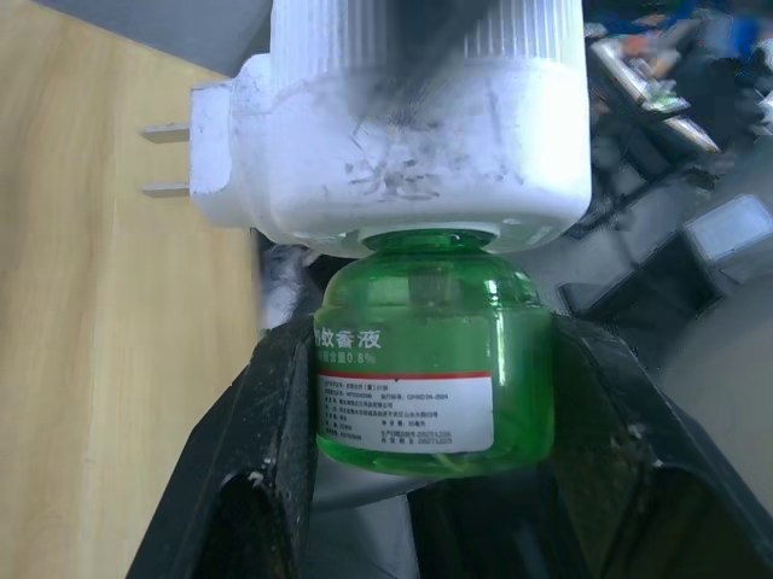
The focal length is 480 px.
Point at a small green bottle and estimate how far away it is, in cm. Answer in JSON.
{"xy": [433, 328], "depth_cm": 7.2}
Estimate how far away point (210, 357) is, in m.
0.306
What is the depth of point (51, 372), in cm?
25.5
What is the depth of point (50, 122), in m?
0.343
